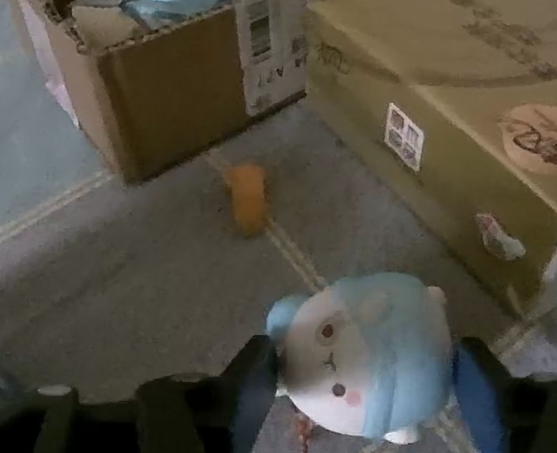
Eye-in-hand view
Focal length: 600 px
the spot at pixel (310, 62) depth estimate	236 mm
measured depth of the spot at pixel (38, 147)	261 mm
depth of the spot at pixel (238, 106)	243 mm
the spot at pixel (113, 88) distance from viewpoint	198 mm
